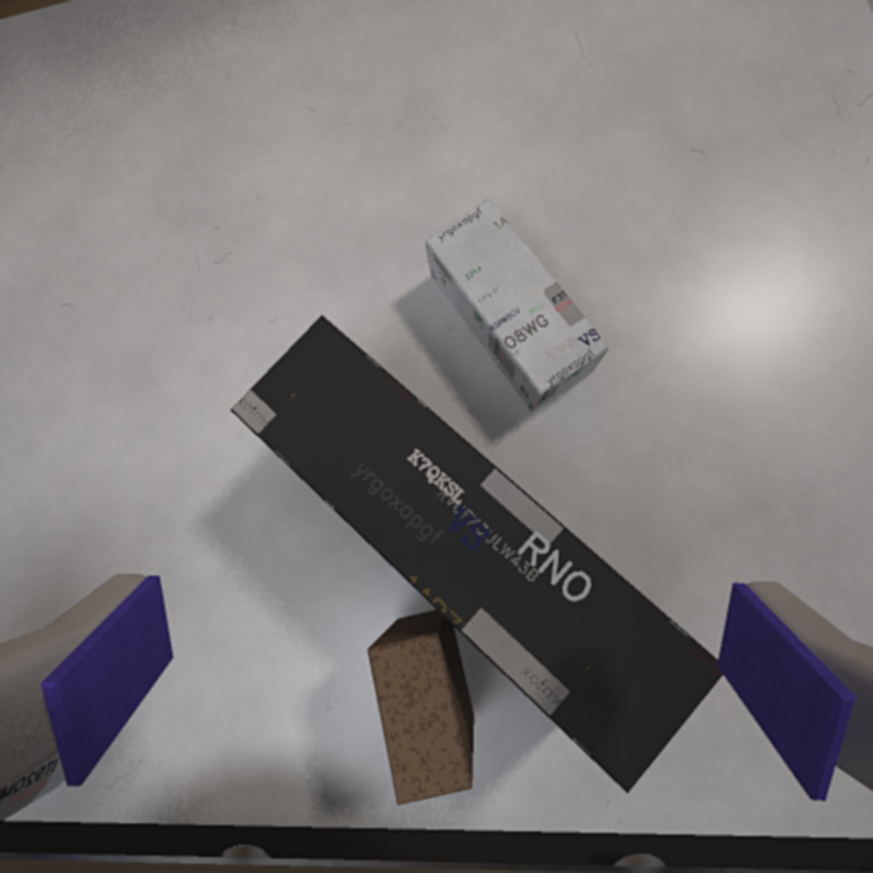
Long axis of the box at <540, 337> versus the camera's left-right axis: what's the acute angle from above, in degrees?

56

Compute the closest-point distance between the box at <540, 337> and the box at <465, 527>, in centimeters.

3.4

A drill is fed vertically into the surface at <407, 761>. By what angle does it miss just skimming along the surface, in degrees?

90

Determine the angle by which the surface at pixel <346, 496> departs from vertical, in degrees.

90

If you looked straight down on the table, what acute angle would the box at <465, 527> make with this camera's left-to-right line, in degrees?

42

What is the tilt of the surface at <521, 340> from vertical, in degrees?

90

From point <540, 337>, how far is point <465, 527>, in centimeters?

8.3

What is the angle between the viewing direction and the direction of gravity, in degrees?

12

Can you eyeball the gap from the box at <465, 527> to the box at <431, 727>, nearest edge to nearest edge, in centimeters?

0.5

